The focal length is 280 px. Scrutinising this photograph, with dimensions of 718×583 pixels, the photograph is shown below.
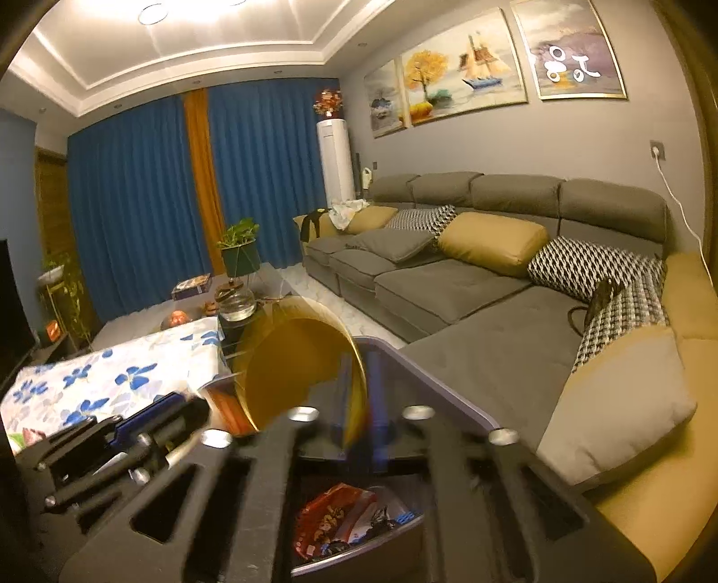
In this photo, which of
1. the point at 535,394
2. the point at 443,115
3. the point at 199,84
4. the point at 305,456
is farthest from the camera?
the point at 199,84

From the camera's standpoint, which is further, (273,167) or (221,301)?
(273,167)

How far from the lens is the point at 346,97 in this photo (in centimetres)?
291.8

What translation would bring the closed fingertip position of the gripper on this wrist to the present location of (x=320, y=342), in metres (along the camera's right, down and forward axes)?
(-0.021, -0.010, 0.018)

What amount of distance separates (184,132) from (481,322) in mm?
3399

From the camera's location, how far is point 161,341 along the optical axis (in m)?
0.49

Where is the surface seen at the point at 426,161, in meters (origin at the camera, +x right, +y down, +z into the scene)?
(0.616, -1.172, 2.216)

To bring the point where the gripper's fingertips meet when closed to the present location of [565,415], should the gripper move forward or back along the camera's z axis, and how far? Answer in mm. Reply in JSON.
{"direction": "forward", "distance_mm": 205}

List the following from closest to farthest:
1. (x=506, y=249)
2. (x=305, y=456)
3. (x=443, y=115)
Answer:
(x=305, y=456)
(x=506, y=249)
(x=443, y=115)

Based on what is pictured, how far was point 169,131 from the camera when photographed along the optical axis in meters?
2.22

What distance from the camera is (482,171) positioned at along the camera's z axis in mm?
1741

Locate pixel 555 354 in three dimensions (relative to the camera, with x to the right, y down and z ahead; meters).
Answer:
(0.574, 0.177, 0.637)

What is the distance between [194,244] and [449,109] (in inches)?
115.70

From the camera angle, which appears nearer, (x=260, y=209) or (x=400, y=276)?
(x=400, y=276)

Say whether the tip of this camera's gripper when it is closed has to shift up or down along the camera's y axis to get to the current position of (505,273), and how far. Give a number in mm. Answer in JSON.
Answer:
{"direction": "up", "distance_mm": 136}

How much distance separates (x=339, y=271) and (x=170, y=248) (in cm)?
216.7

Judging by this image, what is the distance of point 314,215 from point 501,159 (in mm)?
1830

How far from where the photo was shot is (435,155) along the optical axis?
2093 mm

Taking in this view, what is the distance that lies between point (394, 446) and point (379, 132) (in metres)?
3.12

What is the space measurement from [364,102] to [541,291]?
281.4 centimetres

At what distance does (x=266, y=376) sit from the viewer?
0.14 m

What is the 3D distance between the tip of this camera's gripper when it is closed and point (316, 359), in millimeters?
29

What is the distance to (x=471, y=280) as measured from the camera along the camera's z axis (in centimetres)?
126.6

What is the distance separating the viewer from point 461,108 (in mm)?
1657

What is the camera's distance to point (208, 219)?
109.52 inches

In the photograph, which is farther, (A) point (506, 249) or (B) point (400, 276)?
(B) point (400, 276)

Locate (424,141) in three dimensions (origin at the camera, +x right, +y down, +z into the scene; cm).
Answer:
(60.1, -134.1, 214.1)
